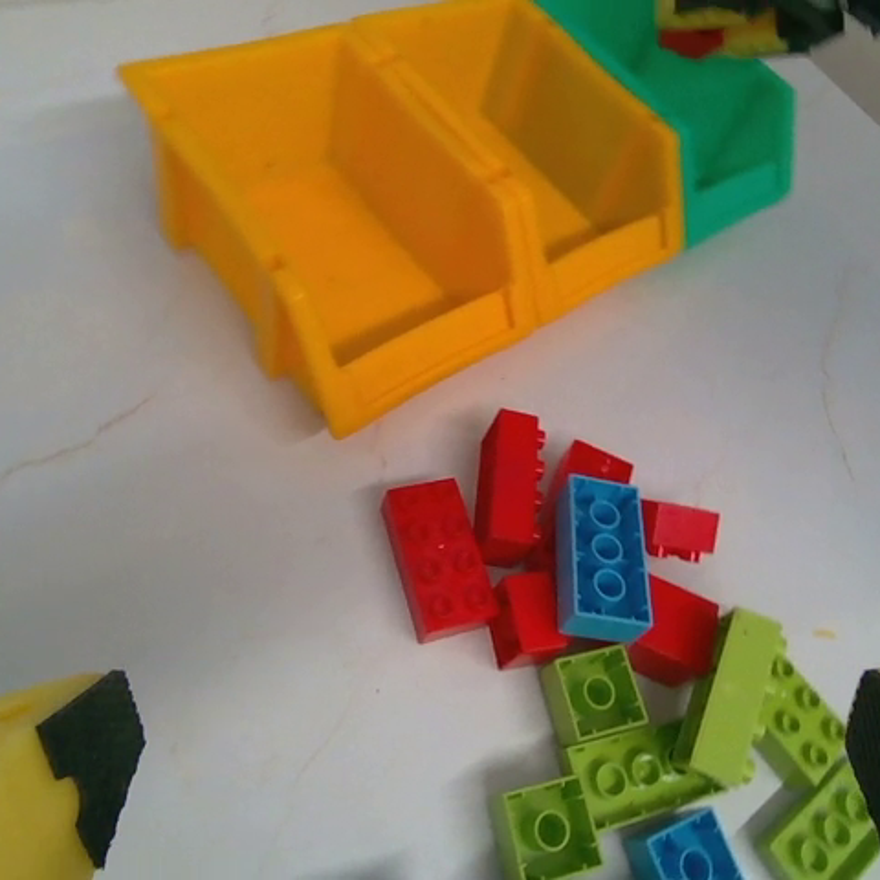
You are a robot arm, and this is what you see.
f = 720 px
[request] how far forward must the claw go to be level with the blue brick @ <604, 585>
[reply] Roughly 16.5 cm ahead of the tips.
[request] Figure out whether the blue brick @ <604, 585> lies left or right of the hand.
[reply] That's right.
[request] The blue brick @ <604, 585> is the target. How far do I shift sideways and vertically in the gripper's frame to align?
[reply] Move the gripper 4.8 cm right and 10.6 cm down.
